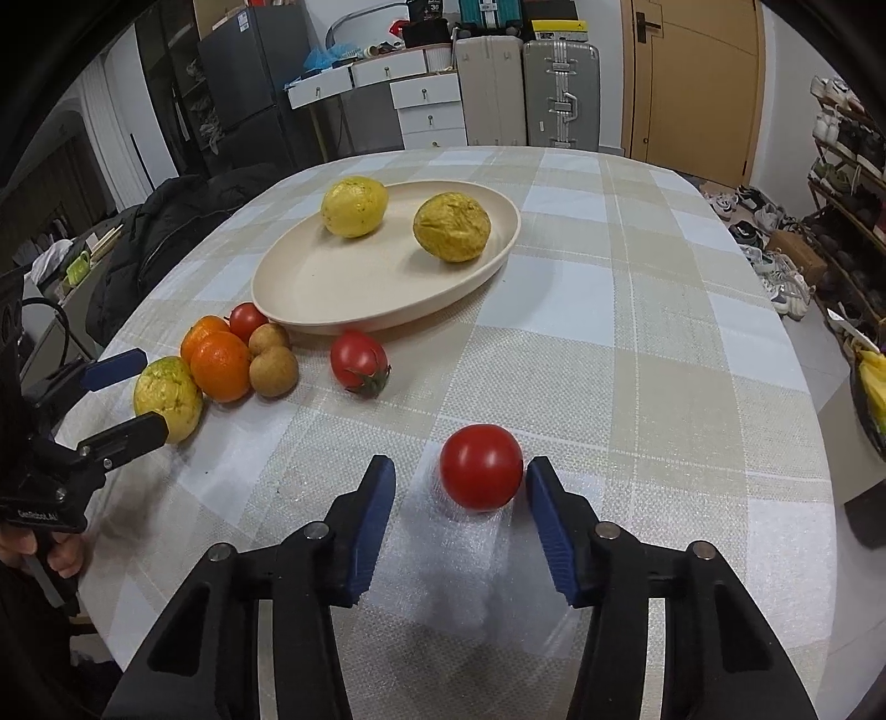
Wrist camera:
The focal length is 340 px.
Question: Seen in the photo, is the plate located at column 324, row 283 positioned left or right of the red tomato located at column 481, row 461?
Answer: Left.

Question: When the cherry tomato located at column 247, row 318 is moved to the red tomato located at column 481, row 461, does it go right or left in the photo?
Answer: Right.

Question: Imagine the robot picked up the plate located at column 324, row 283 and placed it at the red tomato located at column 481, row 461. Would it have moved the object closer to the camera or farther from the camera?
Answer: Closer.

